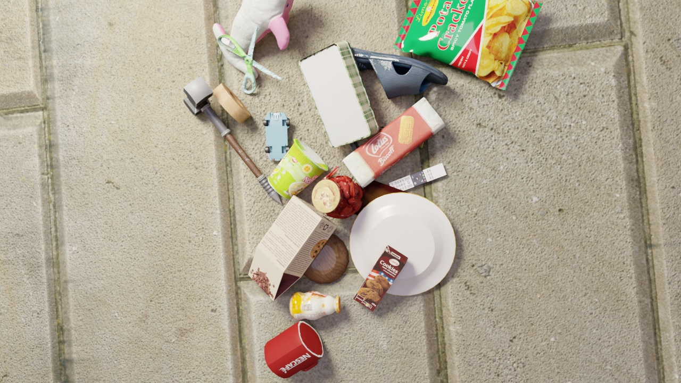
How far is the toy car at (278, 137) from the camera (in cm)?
110.3
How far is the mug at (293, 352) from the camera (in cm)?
105.9
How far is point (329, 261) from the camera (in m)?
1.069
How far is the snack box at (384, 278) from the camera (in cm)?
104.2
